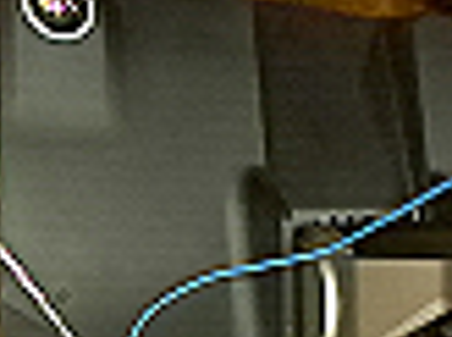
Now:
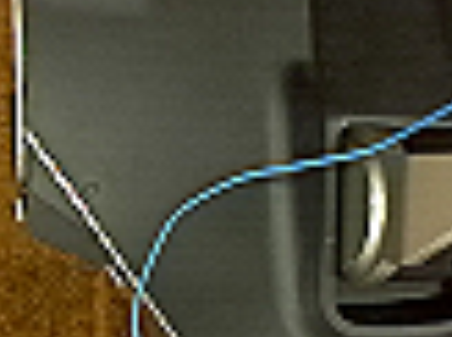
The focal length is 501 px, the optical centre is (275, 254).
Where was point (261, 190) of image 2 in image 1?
[226, 289]
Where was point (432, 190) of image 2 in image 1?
[379, 291]
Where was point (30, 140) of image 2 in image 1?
[2, 255]
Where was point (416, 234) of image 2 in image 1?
[366, 331]
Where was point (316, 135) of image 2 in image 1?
[273, 232]
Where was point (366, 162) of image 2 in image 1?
[320, 262]
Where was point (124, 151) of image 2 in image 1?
[93, 259]
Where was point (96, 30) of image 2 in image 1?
[66, 150]
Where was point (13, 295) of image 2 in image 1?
out of view
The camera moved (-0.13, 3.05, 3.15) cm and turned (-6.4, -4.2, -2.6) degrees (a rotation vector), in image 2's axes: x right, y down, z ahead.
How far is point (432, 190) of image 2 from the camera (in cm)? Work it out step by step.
Match in image 1: (379, 291)
Lens distortion: small
With the camera's turn undone = (379, 291) rotated by (6.4, 4.2, 2.6) degrees = (417, 241)
Disparity in y = 241 − 190 = 51 px
Pixels from centre = 241 − 254 = -13 px
Depth = (focal length × move down − pixels from centre × move ahead) / disparity = (501 × 3.05 − (-13) × 3.15) / 51 = (1528.05 − (-40.95)) / 51 = 1569 / 51 = 30.8 cm
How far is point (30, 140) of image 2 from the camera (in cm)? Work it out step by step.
Match in image 1: (2, 255)
Lens distortion: small
With the camera's turn undone = (2, 255) rotated by (6.4, 4.2, 2.6) degrees = (48, 189)
Disparity in y = 189 − 140 = 49 px
Pixels from centre = 189 − 254 = -65 px
Depth = (focal length × move down − pixels from centre × move ahead) / disparity = (501 × 3.05 − (-65) × 3.15) / 49 = (1528.05 − (-204.75)) / 49 = 1732.8 / 49 = 35.4 cm
